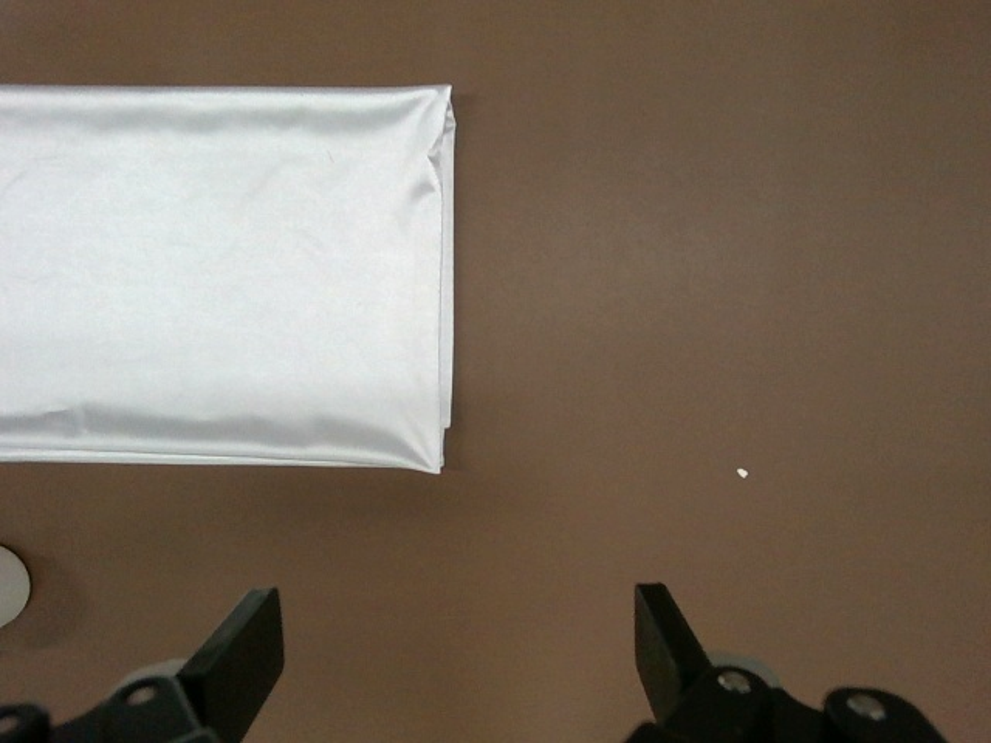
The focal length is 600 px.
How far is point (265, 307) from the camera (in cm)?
56.1
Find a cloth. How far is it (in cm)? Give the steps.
Pixel: (228, 270)
Opposite edges: (227, 89), (227, 462)
Apparent size = 462 − 89 = 373 px
Real size ≈ 34.6 cm
Depth = focal length × real size ÷ apparent size = 600 × 34.6 ÷ 373 = 55.7 cm
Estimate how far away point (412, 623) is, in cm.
59.3
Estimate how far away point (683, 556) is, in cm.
57.7
